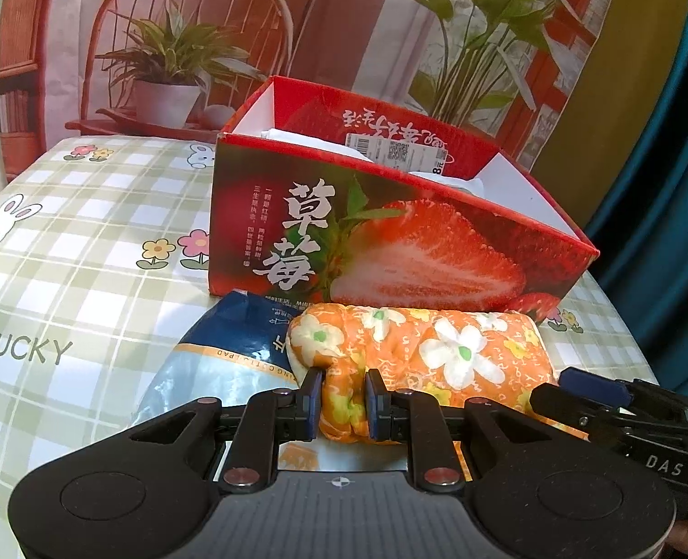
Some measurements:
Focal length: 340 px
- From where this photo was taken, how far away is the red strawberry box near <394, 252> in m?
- 0.224 metres.
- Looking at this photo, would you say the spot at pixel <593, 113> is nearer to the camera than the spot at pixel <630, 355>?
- No.
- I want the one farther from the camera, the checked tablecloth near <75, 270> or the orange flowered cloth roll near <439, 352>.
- The checked tablecloth.
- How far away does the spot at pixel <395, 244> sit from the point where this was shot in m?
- 0.220 metres.
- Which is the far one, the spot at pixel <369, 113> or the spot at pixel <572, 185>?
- The spot at pixel <572, 185>.
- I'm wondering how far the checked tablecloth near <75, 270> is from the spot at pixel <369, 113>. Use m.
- 0.345 metres.
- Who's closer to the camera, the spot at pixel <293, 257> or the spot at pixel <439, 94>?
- The spot at pixel <293, 257>.
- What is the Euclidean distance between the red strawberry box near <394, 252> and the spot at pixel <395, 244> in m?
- 0.006 metres.
